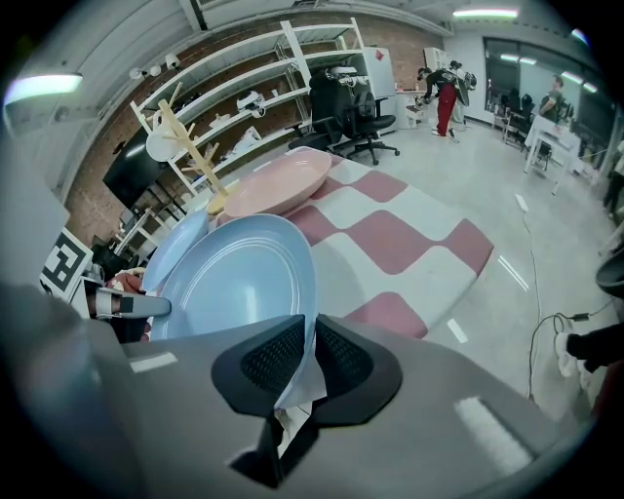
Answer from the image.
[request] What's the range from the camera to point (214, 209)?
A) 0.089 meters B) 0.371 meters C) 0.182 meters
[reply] B
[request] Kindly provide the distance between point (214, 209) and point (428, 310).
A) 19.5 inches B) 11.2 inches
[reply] A
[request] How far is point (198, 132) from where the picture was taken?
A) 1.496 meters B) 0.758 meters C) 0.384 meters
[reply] A
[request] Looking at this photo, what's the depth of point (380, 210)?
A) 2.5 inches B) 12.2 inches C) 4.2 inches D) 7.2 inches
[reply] D
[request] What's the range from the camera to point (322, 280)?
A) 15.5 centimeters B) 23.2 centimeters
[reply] A
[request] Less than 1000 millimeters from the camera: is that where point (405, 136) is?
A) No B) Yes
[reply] A
